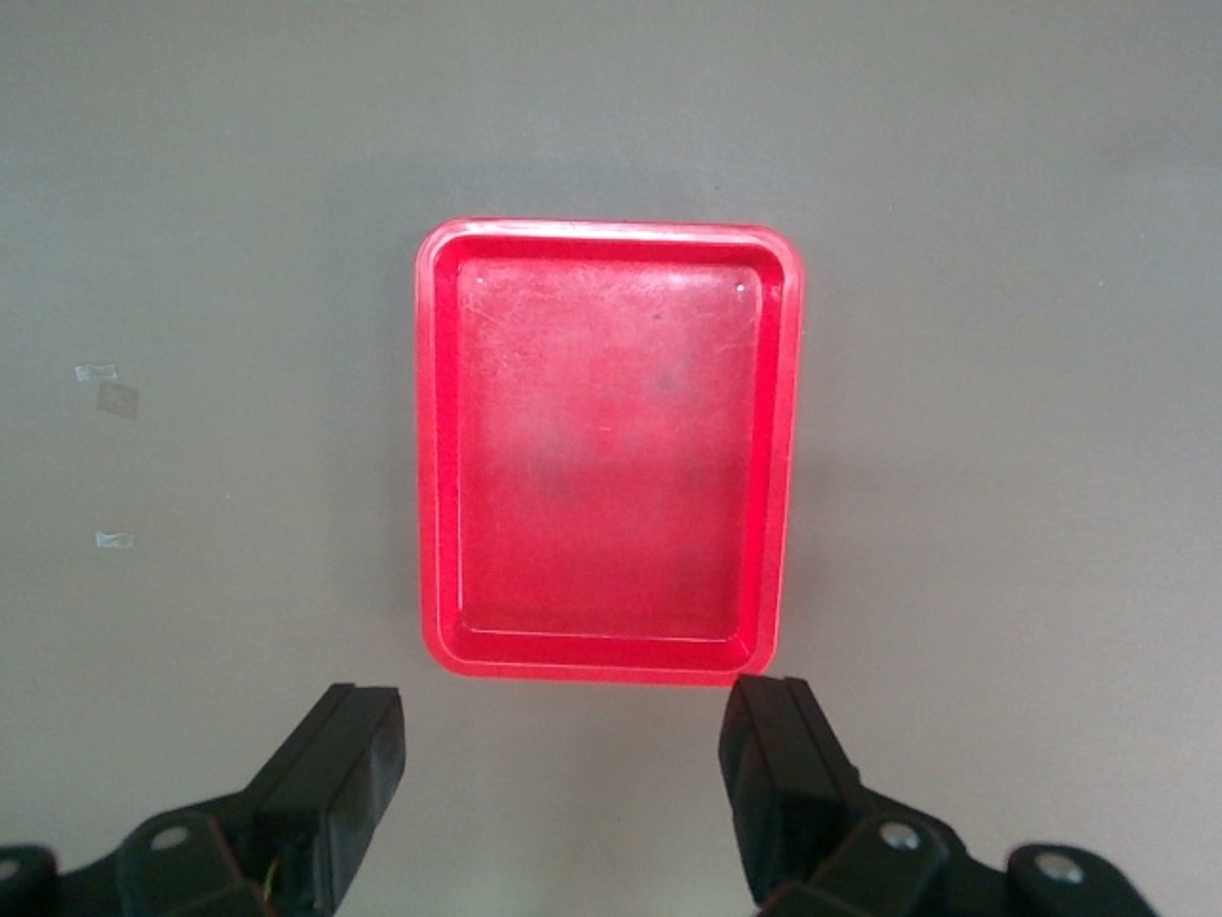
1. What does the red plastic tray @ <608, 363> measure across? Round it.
0.26m.
